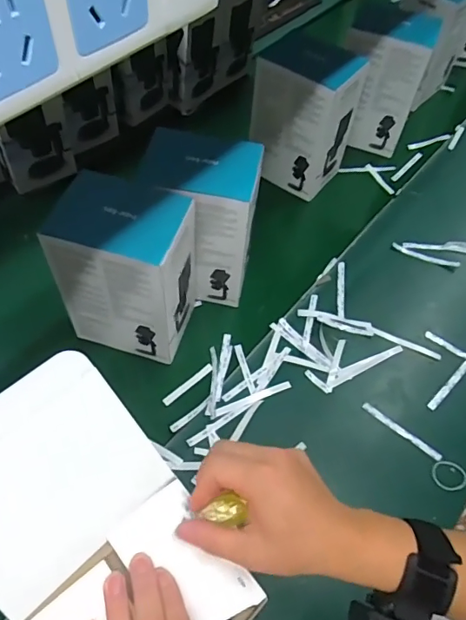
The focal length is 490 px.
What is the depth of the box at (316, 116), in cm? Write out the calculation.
Endpoints: (319, 39), (278, 186)
Real span ≈ 27.5 cm
Span in pixels = √((319 − 278)² + (186 − 39)²) = 153 px
Distance from the camera = focal length × real span / span in pixels = 490 × 27.5 / 153 = 88.1 cm
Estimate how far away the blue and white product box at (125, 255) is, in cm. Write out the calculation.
Endpoints: (116, 177), (116, 349)
Real span ≈ 23.2 cm
Span in pixels = 349 − 177 = 172 px
Distance from the camera = focal length × real span / span in pixels = 490 × 23.2 / 172 = 66.1 cm
